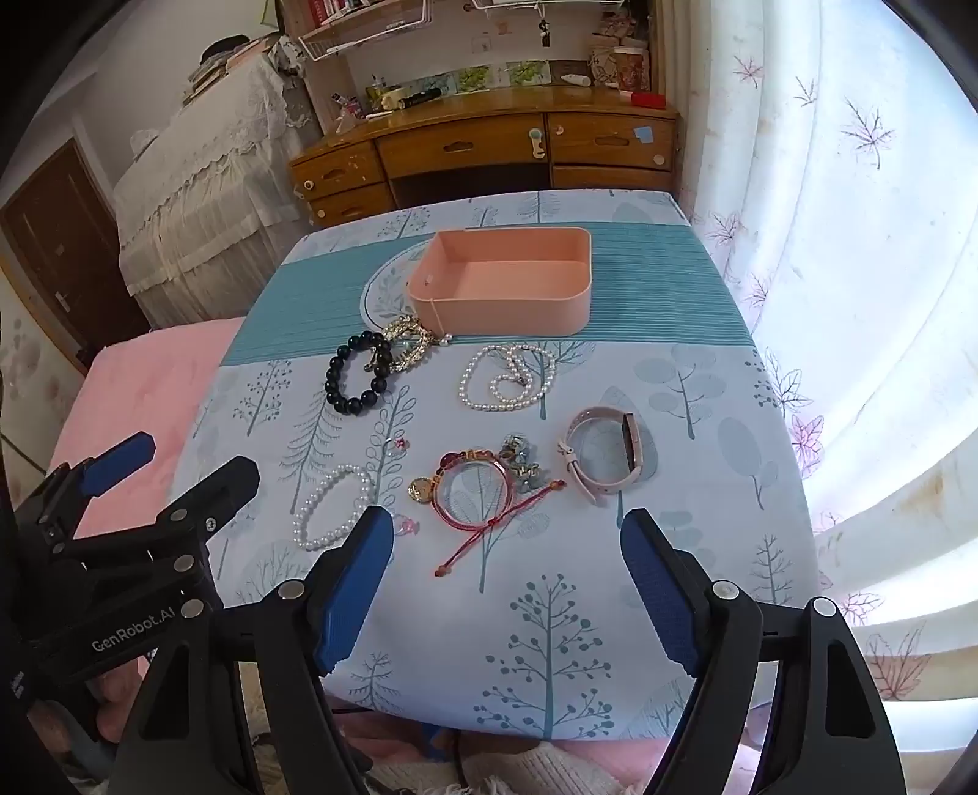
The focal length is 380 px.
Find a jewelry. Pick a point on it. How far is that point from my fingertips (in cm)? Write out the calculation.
Where the fingertips would meet: pixel (506, 523), depth ≈ 12.9 cm
Jewelry: pixel (518, 368), depth ≈ 33.2 cm
Forward = object depth − fingertip depth = 33.2 − 12.9 = 20.3 cm
Right of the fingertips ≈ 1.2 cm
Down from the fingertips ≈ -8.3 cm
Straight-line distance = √(forward² + right² + down²) = √(20.3² + 1.2² + (-8.3)²) = 22.0 cm
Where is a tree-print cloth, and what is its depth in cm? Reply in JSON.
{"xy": [538, 638], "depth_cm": 21.5}
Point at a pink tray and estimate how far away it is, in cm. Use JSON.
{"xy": [494, 282], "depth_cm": 39.9}
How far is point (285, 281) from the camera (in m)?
0.508
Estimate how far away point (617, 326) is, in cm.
34.1
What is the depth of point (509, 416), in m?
0.307
